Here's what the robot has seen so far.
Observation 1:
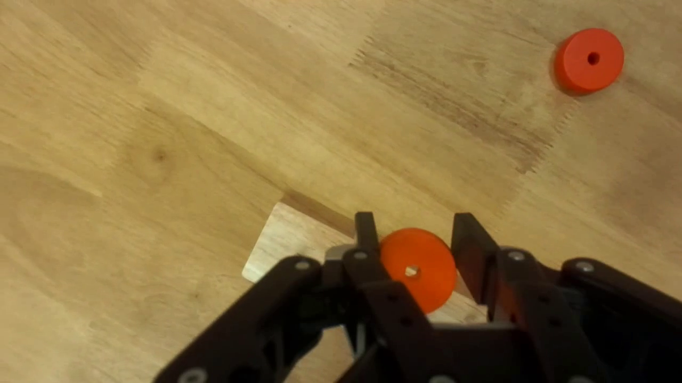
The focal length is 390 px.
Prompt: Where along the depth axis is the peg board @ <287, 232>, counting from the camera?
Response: 24.3 cm.

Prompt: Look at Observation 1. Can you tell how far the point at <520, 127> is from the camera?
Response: 24.5 cm.

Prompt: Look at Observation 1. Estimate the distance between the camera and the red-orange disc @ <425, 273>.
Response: 16.6 cm.

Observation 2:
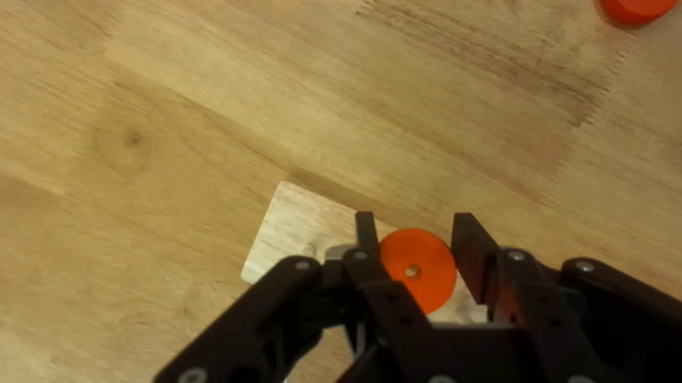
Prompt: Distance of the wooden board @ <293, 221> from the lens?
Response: 19.4 cm.

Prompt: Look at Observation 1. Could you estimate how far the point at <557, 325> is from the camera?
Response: 8.8 cm.

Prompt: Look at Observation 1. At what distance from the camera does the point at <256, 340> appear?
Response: 8.9 cm.

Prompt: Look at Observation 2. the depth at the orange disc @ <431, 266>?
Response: 16.6 cm.

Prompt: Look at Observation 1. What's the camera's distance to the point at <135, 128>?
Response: 25.0 cm.

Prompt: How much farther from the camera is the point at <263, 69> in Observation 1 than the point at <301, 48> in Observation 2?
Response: 4.0 cm.

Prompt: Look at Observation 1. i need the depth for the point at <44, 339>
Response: 26.5 cm.

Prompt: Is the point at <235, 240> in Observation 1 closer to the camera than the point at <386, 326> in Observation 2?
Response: No.

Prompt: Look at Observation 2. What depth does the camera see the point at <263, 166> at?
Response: 20.5 cm.

